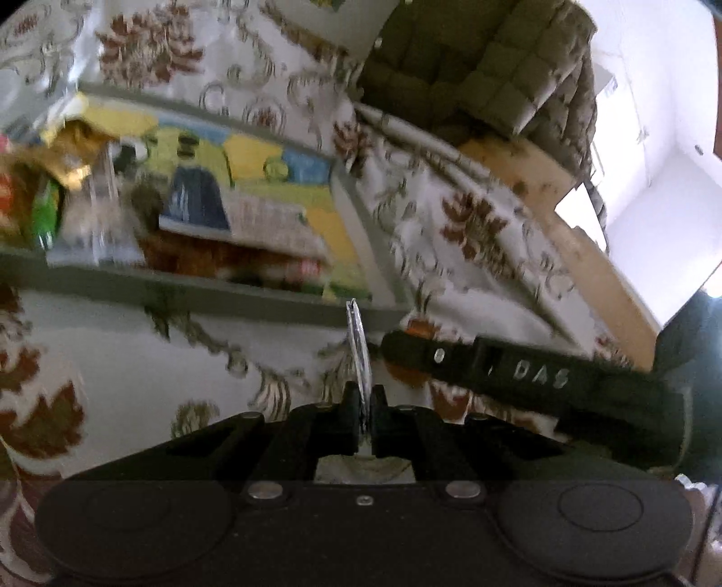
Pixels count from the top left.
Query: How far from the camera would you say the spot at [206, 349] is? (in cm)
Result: 17.4 cm or so.
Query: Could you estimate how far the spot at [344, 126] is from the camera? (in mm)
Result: I'd say 497 mm.
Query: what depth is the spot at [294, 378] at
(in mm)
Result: Maybe 185 mm.
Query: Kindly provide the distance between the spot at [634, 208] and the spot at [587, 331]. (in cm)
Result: 267.9 cm or so.
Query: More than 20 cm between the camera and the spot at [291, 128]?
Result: yes
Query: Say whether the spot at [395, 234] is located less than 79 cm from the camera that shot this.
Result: yes
